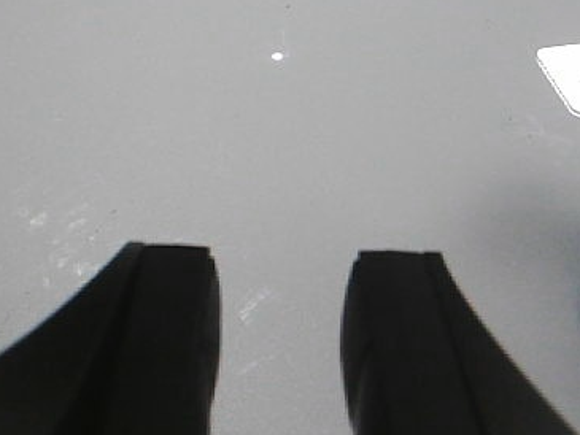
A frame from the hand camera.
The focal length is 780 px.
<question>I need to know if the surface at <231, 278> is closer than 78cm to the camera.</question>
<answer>yes</answer>
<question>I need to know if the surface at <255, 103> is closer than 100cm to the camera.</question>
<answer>yes</answer>
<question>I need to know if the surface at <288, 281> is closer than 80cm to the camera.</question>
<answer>yes</answer>
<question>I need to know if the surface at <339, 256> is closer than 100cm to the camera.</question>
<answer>yes</answer>
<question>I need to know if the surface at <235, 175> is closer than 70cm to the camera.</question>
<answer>yes</answer>
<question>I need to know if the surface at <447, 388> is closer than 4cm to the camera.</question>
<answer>no</answer>
